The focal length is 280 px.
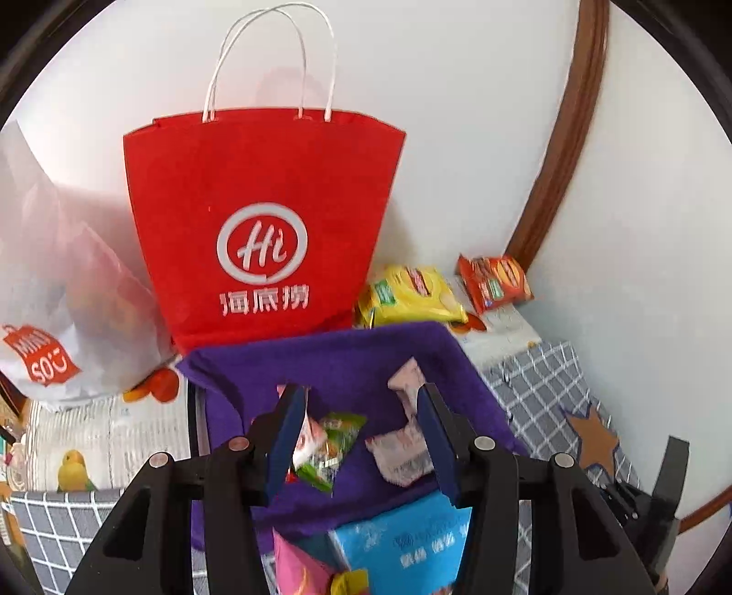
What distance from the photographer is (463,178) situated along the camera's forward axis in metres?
0.427

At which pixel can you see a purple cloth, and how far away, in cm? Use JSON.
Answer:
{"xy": [349, 361], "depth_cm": 34.7}

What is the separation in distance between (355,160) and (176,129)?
144 millimetres

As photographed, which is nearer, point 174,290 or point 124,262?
point 174,290

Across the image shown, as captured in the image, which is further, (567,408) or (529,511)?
(567,408)

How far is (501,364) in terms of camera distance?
39.3 centimetres

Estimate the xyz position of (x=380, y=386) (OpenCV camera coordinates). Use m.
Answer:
(0.024, 0.083, 0.332)

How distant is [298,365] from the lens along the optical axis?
326 mm

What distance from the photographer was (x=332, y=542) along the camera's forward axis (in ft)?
0.543

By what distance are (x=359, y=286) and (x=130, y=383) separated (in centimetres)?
30.1

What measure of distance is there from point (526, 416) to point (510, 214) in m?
0.437

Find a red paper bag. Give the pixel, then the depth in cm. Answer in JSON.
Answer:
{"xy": [261, 218], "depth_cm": 21.6}

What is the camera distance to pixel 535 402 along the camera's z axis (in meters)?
0.358

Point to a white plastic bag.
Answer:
(54, 283)

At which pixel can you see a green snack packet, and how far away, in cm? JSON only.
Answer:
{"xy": [334, 453], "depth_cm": 22.7}

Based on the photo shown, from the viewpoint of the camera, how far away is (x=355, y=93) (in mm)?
270

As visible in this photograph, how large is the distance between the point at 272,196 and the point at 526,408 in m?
0.416

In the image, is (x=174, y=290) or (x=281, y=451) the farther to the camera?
(x=174, y=290)

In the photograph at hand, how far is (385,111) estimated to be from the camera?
0.302 metres

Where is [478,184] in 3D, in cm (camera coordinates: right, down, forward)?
(21.8, -24.9, 44.8)

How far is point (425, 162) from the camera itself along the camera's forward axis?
0.381 m
